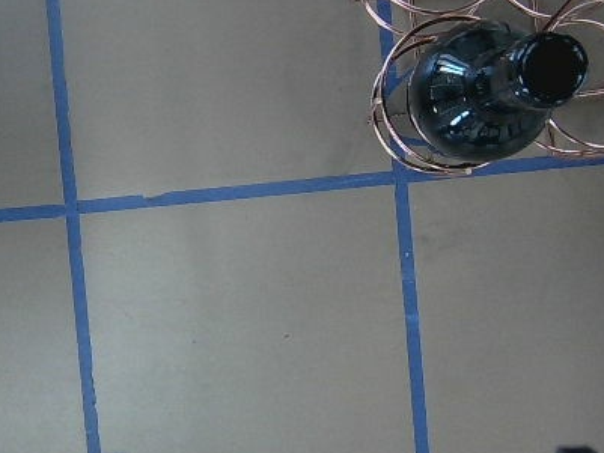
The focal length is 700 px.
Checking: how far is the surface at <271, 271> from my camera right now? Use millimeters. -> 515 mm
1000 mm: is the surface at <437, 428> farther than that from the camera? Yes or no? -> no
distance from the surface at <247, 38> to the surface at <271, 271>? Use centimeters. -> 17 cm
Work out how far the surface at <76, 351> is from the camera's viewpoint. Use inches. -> 21 in
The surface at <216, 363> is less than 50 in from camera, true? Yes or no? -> yes
